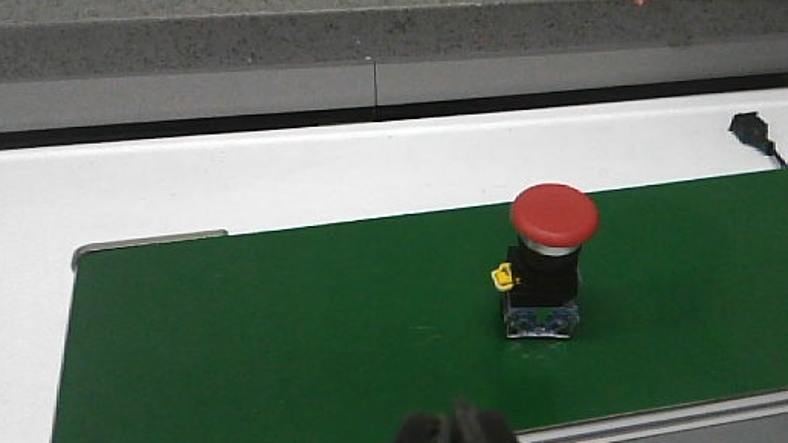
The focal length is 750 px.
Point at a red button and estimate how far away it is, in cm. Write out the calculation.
Position in the image: (553, 216)
Endpoints: (512, 215), (597, 215)
Span in pixels = 597 - 512 = 85 px
True span: about 3.5 cm
Distance from the camera = focal length * true span / span in pixels = 750 * 3.5 / 85 = 30.9 cm
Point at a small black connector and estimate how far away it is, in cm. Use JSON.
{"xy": [749, 129], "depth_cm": 59.3}
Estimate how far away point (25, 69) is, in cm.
51.2
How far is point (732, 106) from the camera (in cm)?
63.0
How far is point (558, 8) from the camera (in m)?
0.55
